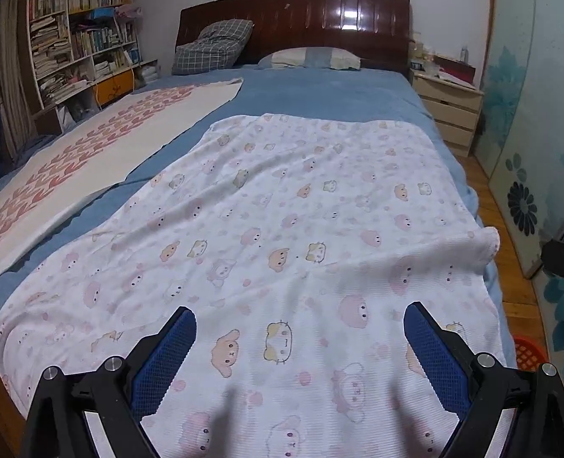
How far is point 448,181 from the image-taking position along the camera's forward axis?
35.4cm

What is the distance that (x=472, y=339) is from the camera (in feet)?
0.518

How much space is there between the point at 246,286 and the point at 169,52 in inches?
101.43

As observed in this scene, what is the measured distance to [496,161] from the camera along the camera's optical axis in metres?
1.126

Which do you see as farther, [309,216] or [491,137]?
[491,137]

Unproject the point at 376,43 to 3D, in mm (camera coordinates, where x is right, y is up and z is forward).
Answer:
(603, 1250, 1333)

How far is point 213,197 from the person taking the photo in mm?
384

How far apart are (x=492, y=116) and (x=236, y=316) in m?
1.890

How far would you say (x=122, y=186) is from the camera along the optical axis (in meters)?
0.456

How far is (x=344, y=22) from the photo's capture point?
1327 mm

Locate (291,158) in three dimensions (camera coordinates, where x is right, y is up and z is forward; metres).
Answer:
(0.017, 0.128, 0.461)

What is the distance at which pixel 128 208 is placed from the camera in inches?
15.08

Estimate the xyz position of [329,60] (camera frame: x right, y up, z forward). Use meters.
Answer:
(0.265, 1.007, 1.300)

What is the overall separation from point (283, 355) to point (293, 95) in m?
0.862

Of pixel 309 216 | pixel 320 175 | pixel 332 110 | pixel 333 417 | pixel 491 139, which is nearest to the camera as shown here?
pixel 333 417

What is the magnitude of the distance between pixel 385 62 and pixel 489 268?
167.8cm

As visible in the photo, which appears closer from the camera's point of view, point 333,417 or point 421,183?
point 333,417

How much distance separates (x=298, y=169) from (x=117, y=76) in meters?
2.145

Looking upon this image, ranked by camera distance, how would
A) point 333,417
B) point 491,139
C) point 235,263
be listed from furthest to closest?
point 491,139 > point 235,263 > point 333,417

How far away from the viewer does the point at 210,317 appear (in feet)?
0.601

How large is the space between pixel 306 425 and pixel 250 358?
61mm

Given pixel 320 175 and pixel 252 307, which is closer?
pixel 252 307

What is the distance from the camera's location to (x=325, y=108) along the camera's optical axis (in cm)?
70.2
